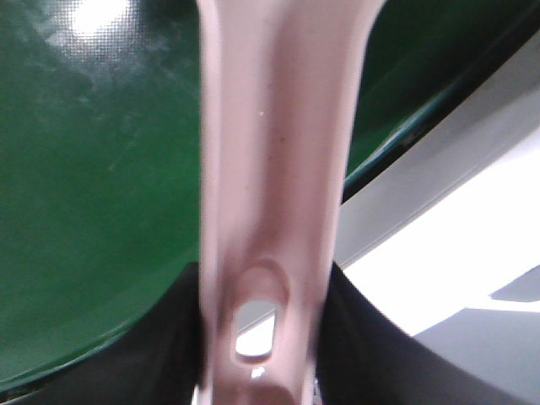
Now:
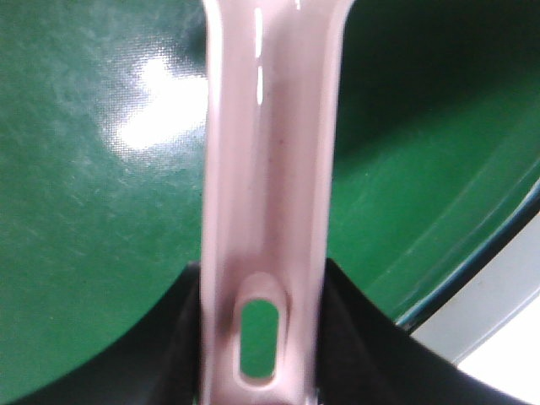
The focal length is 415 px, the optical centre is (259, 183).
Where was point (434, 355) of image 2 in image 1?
on the gripper
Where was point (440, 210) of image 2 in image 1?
out of view
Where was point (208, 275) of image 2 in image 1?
moved
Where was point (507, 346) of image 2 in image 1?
out of view
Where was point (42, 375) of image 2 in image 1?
out of view
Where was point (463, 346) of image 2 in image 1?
[508, 133]
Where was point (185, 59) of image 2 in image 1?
out of view
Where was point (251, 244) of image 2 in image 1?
moved
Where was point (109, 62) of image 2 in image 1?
out of view
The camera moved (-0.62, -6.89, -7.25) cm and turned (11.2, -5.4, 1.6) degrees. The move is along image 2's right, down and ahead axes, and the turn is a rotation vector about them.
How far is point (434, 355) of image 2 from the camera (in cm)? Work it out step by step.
Same point in image 1: it moves with the camera, so can't triangulate
Estimated depth ≈ 7.3 cm
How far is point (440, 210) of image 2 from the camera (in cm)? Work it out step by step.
Same point in image 1: out of view, so can't triangulate
Estimated depth ≈ 20.4 cm
